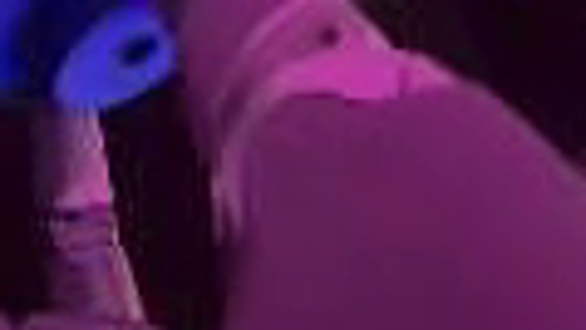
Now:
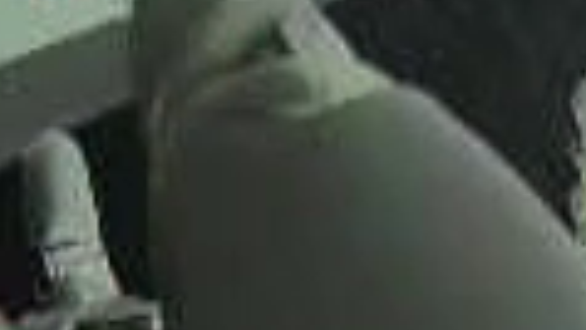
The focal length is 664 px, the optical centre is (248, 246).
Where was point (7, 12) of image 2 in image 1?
out of view
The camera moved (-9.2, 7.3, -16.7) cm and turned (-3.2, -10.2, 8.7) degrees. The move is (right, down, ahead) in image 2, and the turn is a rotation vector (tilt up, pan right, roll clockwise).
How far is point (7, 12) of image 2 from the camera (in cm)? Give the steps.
Same point in image 1: out of view, so can't triangulate
Estimated depth ≈ 19.8 cm
